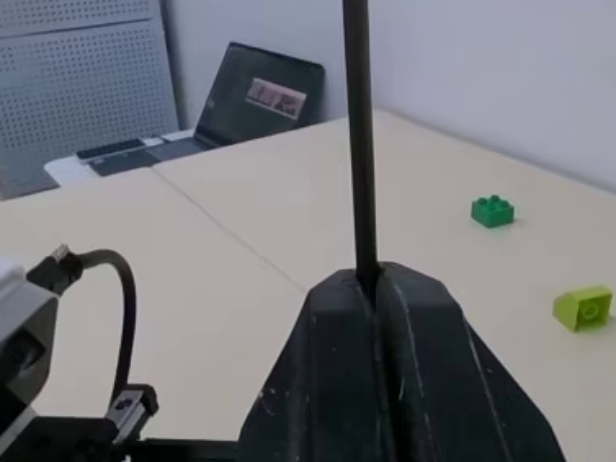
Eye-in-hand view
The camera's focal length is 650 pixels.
The image puts point x=15, y=324 at a depth of 166 mm.
The image puts point x=476, y=417 at a depth of 64 mm.
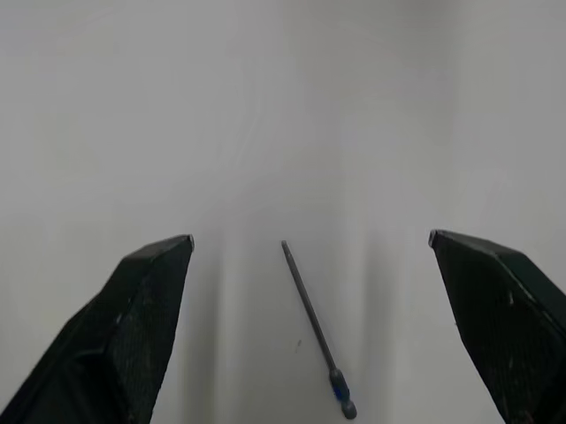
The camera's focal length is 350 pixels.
The image puts point x=492, y=264 at a depth of 73 mm.
The image puts point x=358, y=241 at a depth of 178 mm.
